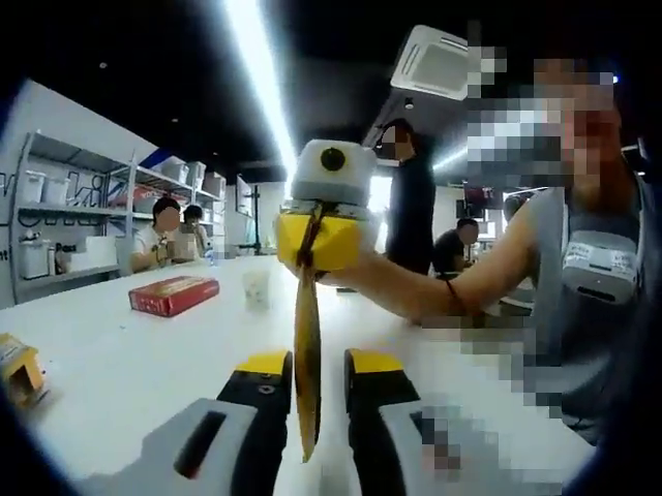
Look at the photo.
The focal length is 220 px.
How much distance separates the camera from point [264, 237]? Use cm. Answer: roughly 499.4 cm
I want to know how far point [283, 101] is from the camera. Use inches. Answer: roughly 103.9 in
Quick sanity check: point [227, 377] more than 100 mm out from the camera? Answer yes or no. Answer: yes
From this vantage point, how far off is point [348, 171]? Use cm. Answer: roughly 19.4 cm
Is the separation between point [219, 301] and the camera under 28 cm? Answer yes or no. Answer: no
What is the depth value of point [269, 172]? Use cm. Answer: roughly 509.2 cm
